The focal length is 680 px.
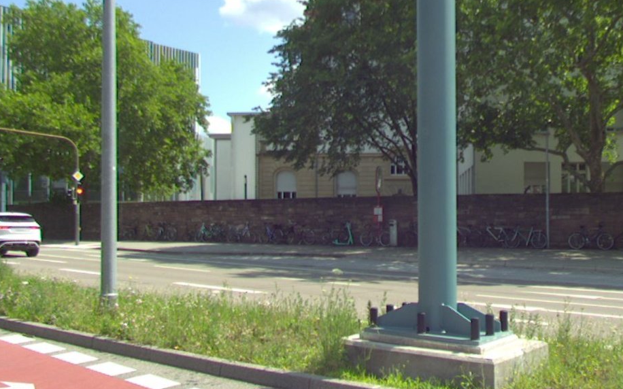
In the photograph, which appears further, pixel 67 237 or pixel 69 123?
pixel 67 237

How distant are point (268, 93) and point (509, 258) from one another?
1494 centimetres

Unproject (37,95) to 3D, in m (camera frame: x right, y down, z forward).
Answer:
(-16.21, -5.72, 41.47)

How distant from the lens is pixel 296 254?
95.9ft

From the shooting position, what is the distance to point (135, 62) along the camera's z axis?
1674 inches

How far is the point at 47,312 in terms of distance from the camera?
8.77 meters

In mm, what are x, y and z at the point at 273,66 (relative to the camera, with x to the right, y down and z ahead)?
(-1744, -5780, 31636)

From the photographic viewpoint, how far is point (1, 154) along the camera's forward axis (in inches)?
1564

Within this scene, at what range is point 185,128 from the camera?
1845 inches

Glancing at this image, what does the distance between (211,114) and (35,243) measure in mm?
24198

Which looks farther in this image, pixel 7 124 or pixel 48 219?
pixel 48 219

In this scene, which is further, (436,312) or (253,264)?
(253,264)

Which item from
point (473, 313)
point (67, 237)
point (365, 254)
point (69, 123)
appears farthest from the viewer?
point (67, 237)

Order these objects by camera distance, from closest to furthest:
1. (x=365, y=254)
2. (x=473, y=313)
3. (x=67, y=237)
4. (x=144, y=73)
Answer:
(x=473, y=313)
(x=365, y=254)
(x=144, y=73)
(x=67, y=237)

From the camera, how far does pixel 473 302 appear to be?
12.4 metres

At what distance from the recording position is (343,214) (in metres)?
32.4

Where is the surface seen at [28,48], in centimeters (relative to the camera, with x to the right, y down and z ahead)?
(-1970, -990, 4871)

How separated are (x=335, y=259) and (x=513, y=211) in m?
7.68

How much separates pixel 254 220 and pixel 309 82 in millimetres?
8920

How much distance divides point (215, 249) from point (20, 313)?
80.6ft

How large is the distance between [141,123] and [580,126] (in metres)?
26.1

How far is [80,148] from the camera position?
4037cm

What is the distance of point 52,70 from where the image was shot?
45.5m
